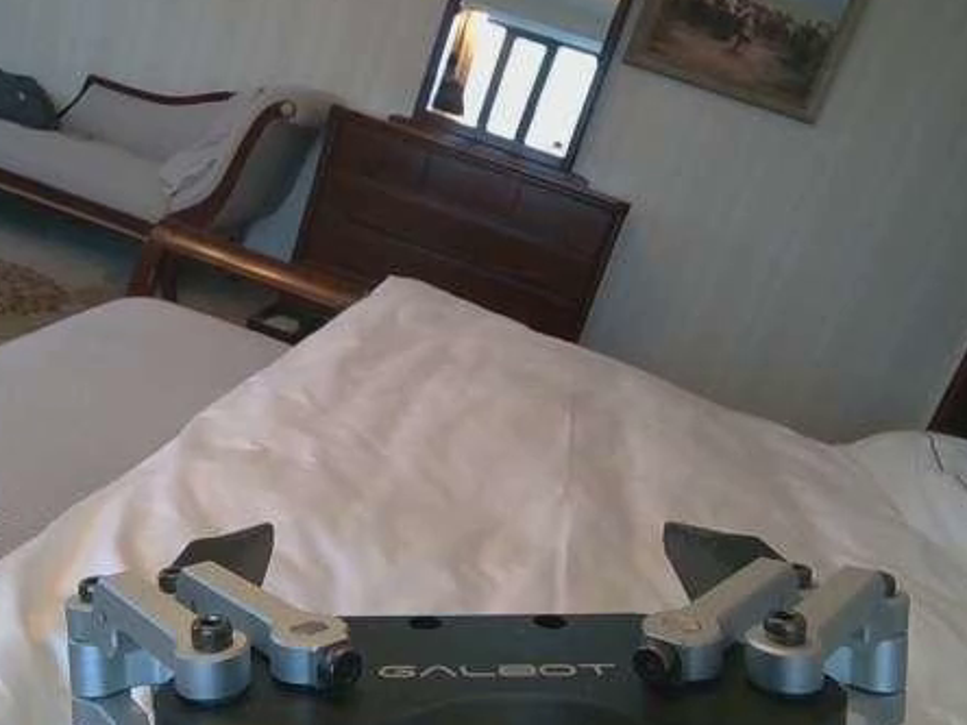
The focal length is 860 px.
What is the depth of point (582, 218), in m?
3.156
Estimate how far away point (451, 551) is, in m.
0.793
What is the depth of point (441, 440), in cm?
104.7
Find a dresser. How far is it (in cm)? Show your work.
Pixel: (515, 236)
Edge pixels: (315, 182), (607, 265)
Size in the image = √((607 - 315)² + (265 - 182)²) = 304 px
Real size ≈ 113.3 cm
Distance from the camera = focal length · real size / size in the image = 860 · 113.3 / 304 = 320.5 cm
